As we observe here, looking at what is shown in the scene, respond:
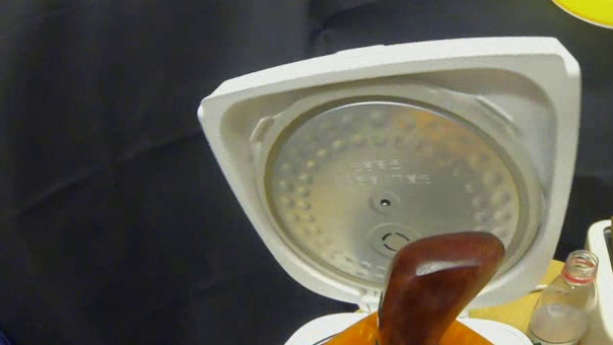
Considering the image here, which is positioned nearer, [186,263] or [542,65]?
[542,65]

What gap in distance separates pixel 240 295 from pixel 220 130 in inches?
28.20

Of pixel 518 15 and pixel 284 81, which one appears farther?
pixel 518 15

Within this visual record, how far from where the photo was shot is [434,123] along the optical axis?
0.502ft

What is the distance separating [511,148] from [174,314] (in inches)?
32.66

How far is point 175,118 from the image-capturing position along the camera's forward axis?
635 mm

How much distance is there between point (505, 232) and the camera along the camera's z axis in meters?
0.169

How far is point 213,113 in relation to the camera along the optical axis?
19.6 centimetres

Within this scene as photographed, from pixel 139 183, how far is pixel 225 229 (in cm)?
23.6

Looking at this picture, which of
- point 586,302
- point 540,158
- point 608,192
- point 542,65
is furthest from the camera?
point 608,192

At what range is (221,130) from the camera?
0.201 metres

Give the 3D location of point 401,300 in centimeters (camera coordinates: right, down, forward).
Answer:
(2.3, 3.9, 7.8)

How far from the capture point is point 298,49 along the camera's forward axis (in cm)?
70.5

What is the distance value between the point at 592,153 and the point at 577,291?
318 mm

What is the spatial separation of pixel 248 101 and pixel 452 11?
452 mm

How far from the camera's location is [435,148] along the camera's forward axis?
16.2 cm

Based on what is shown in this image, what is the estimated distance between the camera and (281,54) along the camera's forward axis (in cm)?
69.7

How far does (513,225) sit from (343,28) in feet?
1.973

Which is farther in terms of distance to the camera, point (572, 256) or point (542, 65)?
point (572, 256)

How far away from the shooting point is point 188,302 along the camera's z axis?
720 millimetres

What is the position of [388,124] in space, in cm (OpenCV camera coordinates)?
(4.2, -2.9, 16.6)

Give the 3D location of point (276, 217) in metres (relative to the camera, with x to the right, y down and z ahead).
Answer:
(-0.023, 0.037, 0.238)

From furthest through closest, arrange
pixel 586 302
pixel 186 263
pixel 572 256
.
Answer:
pixel 186 263, pixel 572 256, pixel 586 302
